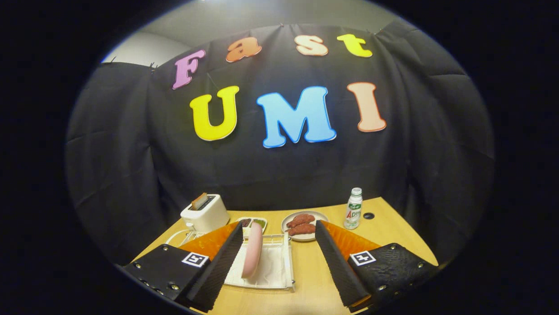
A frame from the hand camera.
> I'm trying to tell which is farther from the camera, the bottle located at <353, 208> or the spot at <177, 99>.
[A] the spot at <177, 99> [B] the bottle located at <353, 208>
A
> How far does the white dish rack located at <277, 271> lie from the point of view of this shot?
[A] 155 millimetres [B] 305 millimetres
B
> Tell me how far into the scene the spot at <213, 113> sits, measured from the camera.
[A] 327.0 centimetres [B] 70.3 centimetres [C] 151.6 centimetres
B
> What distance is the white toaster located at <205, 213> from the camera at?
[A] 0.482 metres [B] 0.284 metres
A
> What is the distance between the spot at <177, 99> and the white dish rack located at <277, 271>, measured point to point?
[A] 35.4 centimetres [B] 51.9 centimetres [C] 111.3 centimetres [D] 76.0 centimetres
C
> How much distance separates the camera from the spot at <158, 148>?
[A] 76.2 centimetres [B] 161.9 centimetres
A
